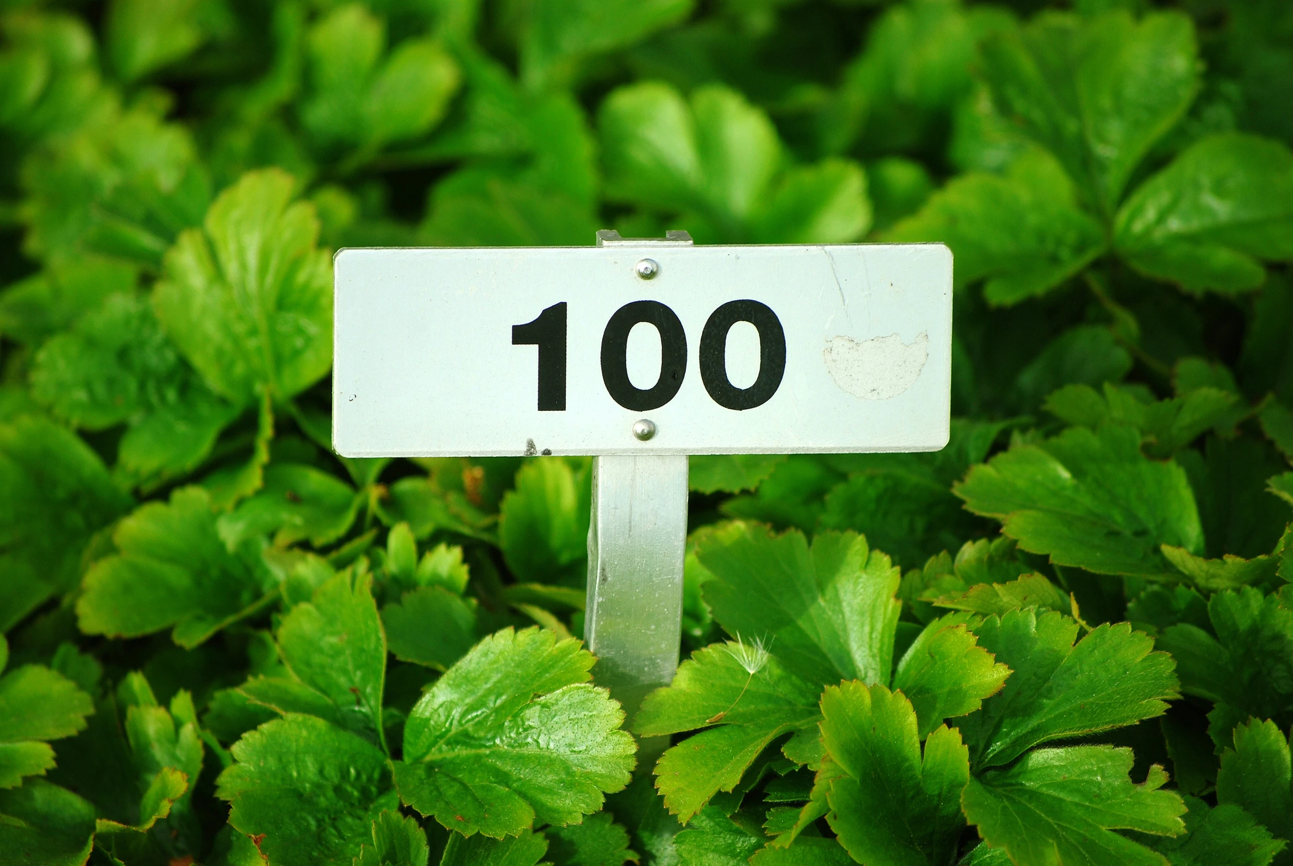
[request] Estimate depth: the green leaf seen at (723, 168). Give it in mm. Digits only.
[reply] 294
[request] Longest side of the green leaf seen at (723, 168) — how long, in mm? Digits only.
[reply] 58
